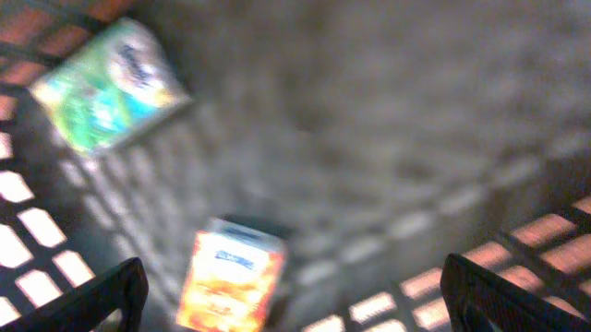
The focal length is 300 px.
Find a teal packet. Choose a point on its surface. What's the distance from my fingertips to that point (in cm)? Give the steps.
Where the fingertips would meet: pixel (293, 272), depth ≈ 9.5 cm
Teal packet: pixel (114, 90), depth ≈ 17.2 cm
Forward = object depth - fingertip depth = 17.2 - 9.5 = 7.7 cm
Right of the fingertips ≈ -10.4 cm
Down from the fingertips ≈ -7.7 cm
Total distance = √(forward² + right² + down²) = √(7.7² + (-10.4)² + (-7.7)²) = 15.1 cm
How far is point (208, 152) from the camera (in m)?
0.201
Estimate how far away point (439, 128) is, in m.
0.185
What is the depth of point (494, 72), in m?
0.176
